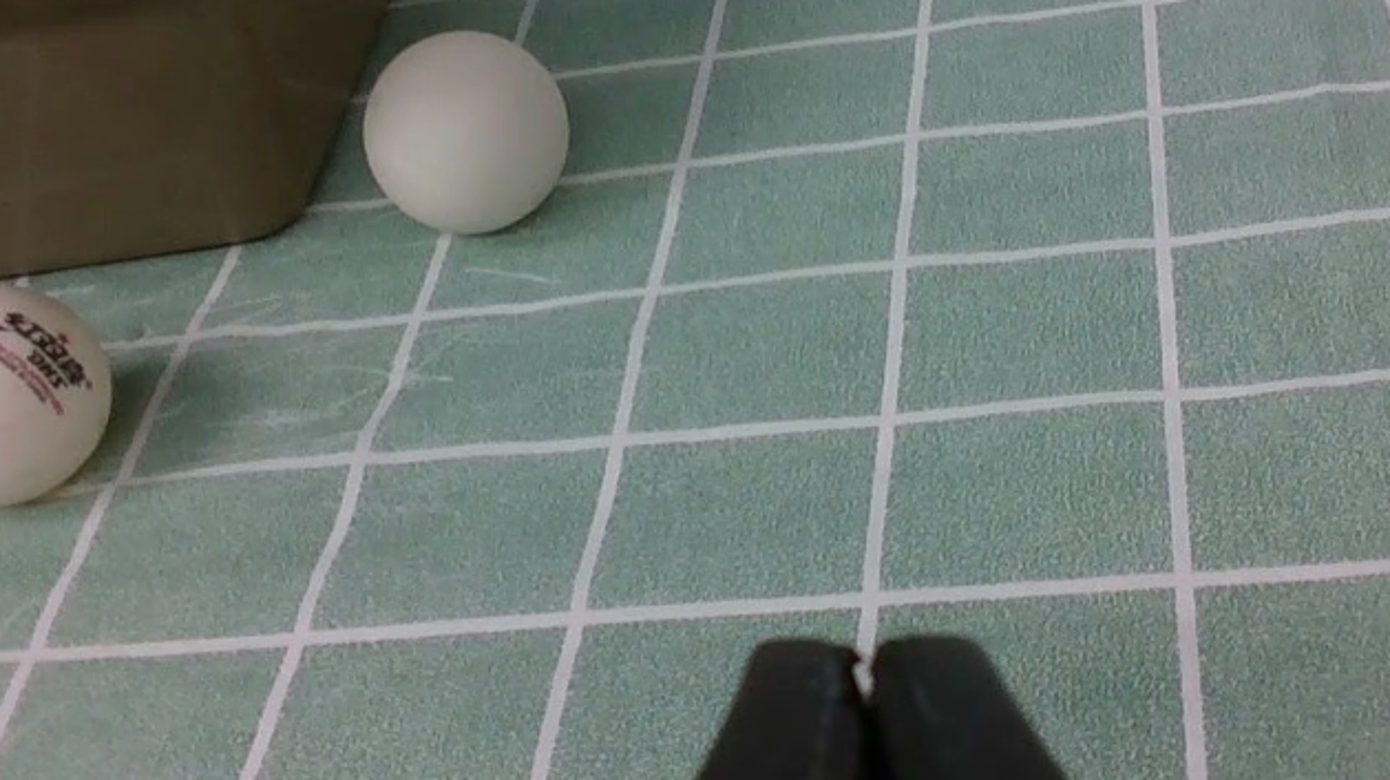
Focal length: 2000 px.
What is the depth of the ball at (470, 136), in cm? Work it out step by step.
Actual size ≈ 3.9 cm
Opposite edges: (394, 60), (538, 204)
Size in the image = √((538 - 394)² + (204 - 60)²) = 204 px
Distance from the camera = focal length × actual size / size in the image = 2000 × 3.9 / 204 = 38.2 cm
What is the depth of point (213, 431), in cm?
37.1
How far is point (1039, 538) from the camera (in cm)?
30.6
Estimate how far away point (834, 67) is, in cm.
42.1
